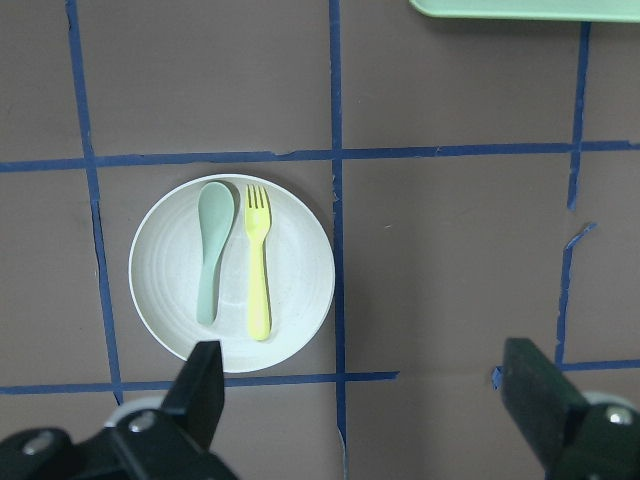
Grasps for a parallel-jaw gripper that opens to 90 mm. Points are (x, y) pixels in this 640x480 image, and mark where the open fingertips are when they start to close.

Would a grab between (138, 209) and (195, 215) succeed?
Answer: No

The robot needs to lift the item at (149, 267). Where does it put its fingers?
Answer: [[123, 278], [165, 276]]

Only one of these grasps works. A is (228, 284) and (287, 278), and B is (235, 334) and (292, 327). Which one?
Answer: A

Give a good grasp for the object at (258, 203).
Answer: [[239, 262], [276, 262]]

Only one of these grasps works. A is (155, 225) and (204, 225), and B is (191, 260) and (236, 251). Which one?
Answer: B

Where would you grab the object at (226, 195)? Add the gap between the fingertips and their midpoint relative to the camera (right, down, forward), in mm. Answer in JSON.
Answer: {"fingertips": [[191, 252], [233, 255]], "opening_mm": 42, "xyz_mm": [-116, 16, 468]}

